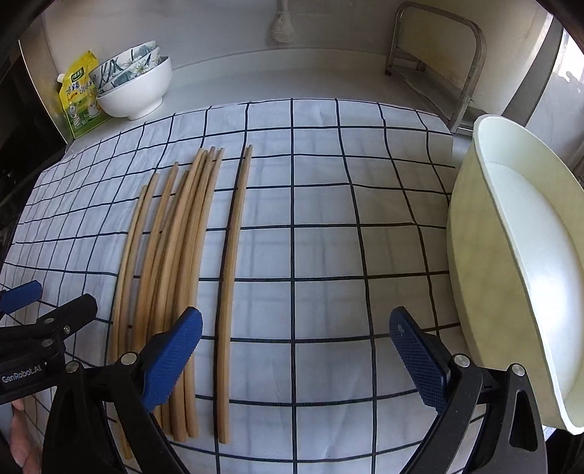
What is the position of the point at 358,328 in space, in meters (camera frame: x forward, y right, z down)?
(0.128, 0.040, 0.055)

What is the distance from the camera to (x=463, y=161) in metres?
0.136

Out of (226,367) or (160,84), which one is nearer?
(226,367)

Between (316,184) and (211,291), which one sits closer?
(211,291)

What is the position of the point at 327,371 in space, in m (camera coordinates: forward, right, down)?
(0.116, 0.020, 0.077)

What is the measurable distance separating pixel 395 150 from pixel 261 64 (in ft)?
0.975

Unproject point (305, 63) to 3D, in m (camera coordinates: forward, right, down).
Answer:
(0.332, 0.022, -0.313)

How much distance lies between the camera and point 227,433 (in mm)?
95

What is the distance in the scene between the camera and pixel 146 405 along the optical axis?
0.048 metres

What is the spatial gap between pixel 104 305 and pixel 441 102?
0.455 meters

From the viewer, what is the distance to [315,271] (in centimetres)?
14.8

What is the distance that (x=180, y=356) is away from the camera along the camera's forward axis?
8.1 centimetres

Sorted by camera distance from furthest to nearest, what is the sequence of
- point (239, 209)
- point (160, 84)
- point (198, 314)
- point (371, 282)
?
point (160, 84) > point (239, 209) > point (371, 282) > point (198, 314)

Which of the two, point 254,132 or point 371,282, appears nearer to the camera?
point 371,282

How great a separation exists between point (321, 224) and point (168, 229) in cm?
11.7

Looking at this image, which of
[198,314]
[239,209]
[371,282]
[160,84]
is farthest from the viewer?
[160,84]

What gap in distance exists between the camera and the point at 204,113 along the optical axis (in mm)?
222

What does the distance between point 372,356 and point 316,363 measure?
3.4 centimetres

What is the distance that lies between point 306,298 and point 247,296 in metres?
0.037

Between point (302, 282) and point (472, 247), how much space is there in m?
0.106

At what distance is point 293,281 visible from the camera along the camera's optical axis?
145mm

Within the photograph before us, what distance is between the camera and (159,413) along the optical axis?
96 millimetres

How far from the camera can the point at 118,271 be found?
0.494 feet
